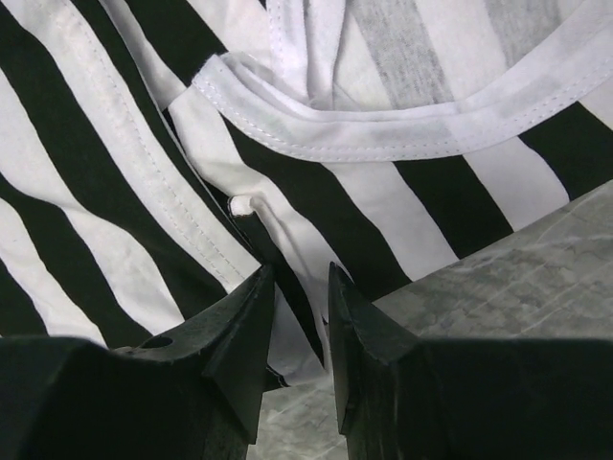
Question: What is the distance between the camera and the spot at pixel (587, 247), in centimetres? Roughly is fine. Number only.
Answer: 14

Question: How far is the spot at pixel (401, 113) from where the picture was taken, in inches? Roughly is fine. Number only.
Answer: 5

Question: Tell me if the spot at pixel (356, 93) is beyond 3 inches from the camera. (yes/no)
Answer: yes

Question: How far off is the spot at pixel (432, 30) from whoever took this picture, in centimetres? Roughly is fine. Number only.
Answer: 13

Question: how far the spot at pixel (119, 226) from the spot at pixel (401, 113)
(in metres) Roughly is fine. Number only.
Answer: 0.11

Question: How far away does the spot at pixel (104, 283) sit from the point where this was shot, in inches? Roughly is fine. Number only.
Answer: 6

